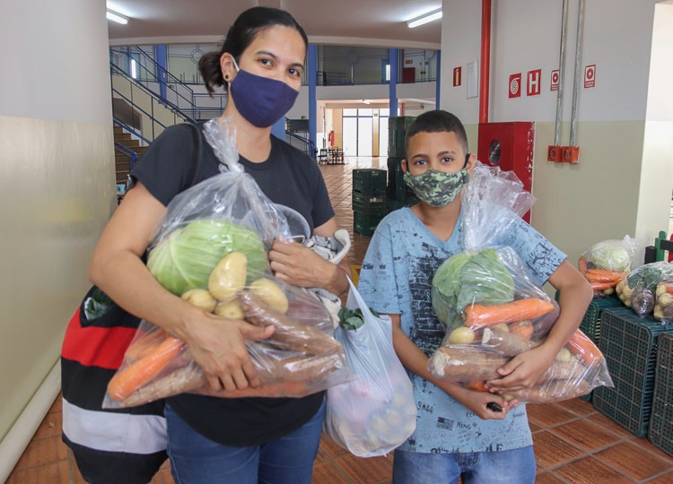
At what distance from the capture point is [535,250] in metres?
1.40

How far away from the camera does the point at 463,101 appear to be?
15.8 ft

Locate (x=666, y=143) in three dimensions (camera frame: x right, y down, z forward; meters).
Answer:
(1.93, -0.57, 3.13)

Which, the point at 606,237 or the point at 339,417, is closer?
the point at 339,417

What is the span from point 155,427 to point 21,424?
6.06ft

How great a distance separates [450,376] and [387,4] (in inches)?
295

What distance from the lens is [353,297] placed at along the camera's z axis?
1287 mm

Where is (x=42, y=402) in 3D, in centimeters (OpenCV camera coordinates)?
(-154, 84, 280)

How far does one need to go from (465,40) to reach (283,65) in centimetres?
398

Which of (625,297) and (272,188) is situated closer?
(272,188)

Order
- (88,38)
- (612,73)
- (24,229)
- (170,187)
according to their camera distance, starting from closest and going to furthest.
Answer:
(170,187)
(24,229)
(612,73)
(88,38)

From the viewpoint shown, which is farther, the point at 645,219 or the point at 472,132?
the point at 472,132

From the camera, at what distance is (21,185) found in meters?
2.70

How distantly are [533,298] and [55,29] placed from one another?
3382 mm

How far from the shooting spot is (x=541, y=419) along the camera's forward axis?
9.11 ft

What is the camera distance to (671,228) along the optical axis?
13.8 ft

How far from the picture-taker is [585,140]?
11.5ft

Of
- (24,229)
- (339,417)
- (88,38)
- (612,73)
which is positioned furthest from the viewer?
(88,38)

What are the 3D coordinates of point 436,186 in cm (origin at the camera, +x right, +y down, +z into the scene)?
(26, -14, 137)

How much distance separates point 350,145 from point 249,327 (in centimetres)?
2997

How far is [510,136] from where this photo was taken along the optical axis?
12.9ft

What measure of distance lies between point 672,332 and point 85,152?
3957mm

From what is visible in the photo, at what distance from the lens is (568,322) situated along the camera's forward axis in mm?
1263
